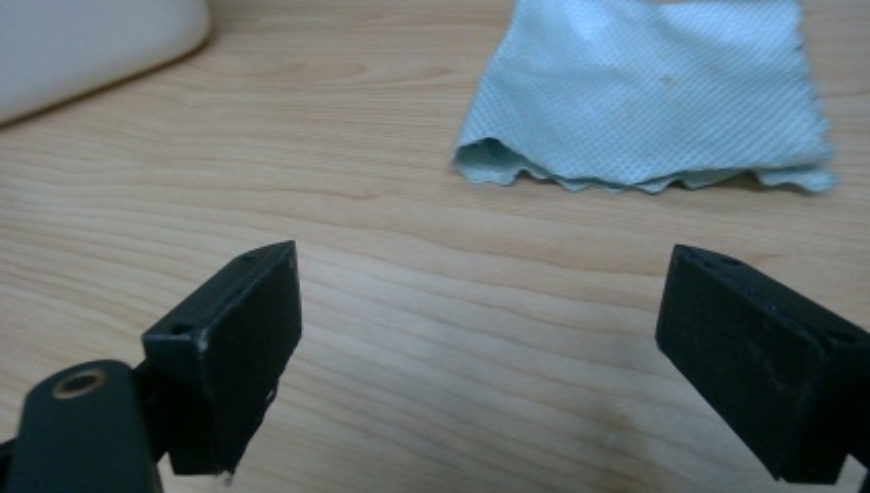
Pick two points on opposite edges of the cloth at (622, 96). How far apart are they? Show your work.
True size: about 12.9 cm
Opposite edges: (475, 96), (817, 96)
Size in the image = 817 - 475 = 342 px
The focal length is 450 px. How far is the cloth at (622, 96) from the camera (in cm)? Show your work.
Depth = focal length * true size / size in the image = 450 * 12.9 / 342 = 17.0 cm
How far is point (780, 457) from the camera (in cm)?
6.5
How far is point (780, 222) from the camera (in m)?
0.14
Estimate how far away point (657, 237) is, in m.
0.15
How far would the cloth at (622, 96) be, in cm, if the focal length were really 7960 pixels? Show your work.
Depth = focal length * true size / size in the image = 7960 * 12.9 / 342 = 300.2 cm
